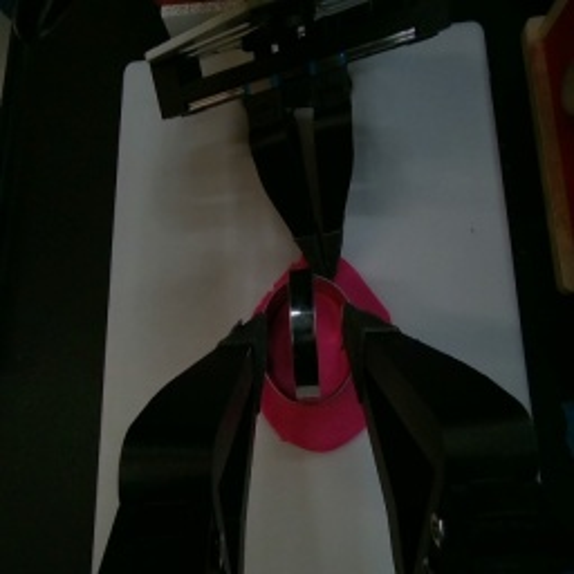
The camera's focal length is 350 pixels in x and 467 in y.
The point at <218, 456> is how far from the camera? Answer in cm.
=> 7.4
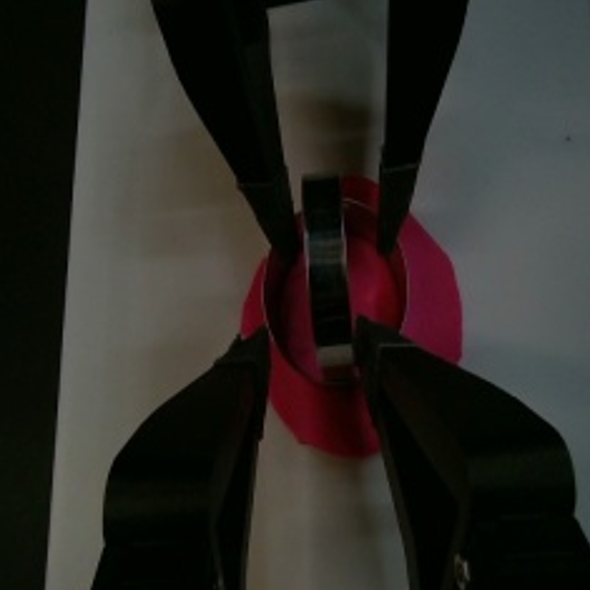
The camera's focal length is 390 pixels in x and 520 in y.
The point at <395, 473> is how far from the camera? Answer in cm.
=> 11.2
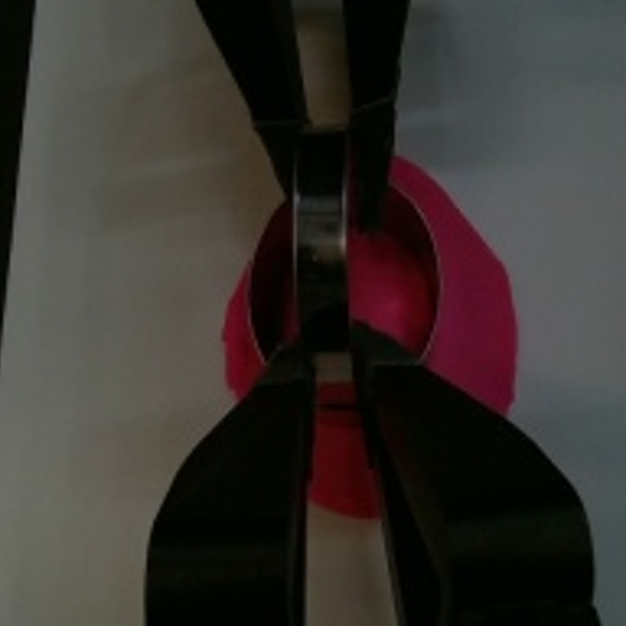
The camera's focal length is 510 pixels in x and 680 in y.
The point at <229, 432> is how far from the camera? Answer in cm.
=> 9.6
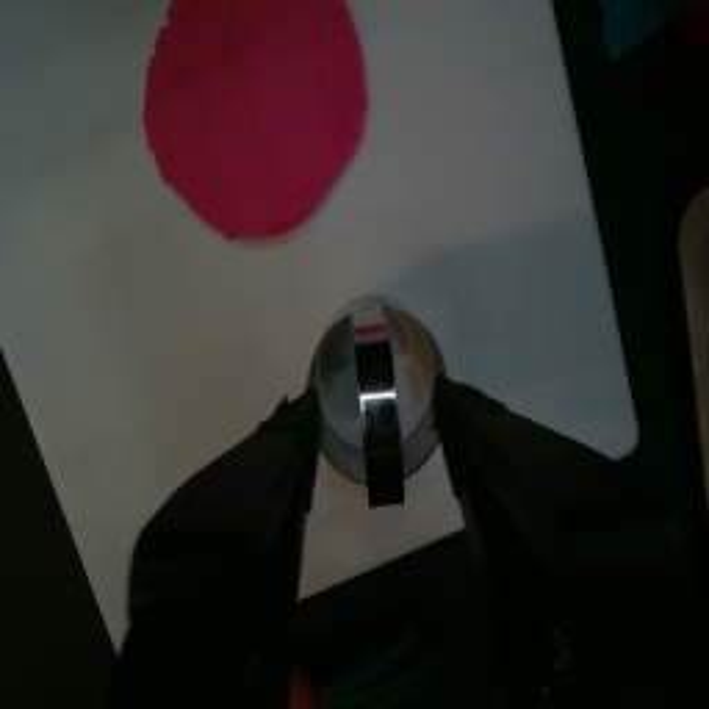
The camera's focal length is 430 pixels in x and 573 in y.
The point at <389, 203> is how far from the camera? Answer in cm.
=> 18.3
